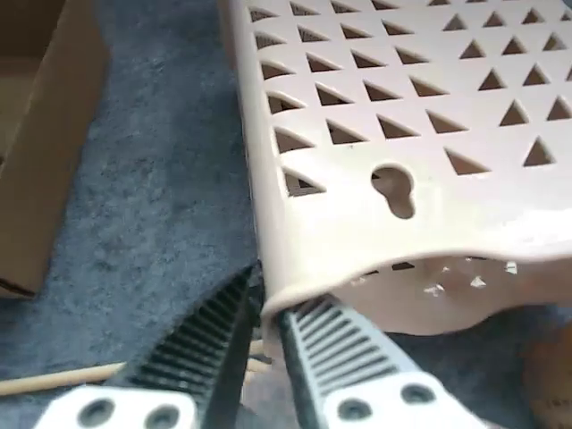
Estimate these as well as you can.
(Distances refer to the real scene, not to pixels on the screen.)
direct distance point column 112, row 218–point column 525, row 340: 9 inches
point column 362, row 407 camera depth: 3 inches
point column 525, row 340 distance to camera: 7 inches
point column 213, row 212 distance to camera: 9 inches
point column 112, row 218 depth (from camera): 9 inches
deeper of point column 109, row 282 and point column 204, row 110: point column 204, row 110
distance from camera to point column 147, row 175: 9 inches
